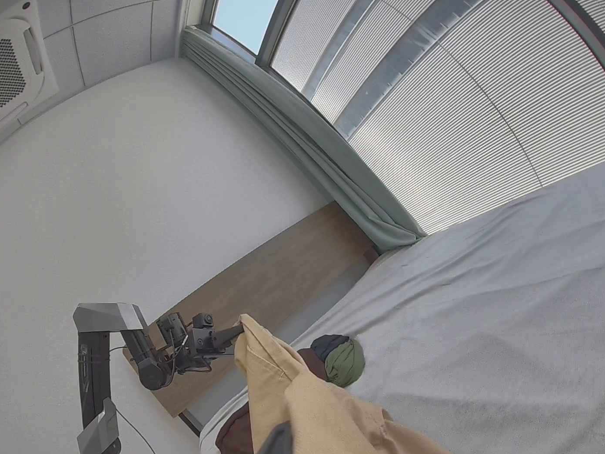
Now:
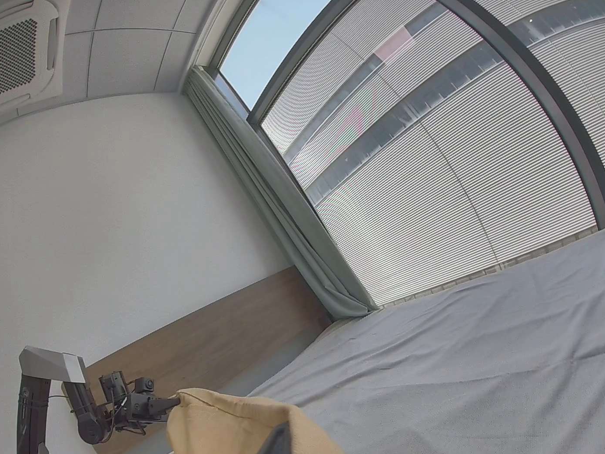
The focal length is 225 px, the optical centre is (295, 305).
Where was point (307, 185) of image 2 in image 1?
[333, 120]
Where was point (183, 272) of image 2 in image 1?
[223, 223]
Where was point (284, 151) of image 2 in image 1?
[302, 88]
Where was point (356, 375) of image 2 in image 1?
[415, 294]
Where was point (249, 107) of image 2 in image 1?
[255, 52]
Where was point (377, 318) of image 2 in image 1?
[428, 243]
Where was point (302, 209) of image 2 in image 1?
[334, 141]
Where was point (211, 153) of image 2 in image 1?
[227, 105]
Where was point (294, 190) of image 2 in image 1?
[322, 123]
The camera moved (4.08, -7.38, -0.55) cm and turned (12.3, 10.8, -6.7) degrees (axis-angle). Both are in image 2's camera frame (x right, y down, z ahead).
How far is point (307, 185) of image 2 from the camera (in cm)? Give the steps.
Same point in image 1: (333, 120)
Lens distortion: too large to triangulate
Estimated depth: about 136.0 cm
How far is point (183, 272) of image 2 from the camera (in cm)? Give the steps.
Same point in image 1: (223, 223)
Lens distortion: too large to triangulate
Estimated depth: about 115.0 cm
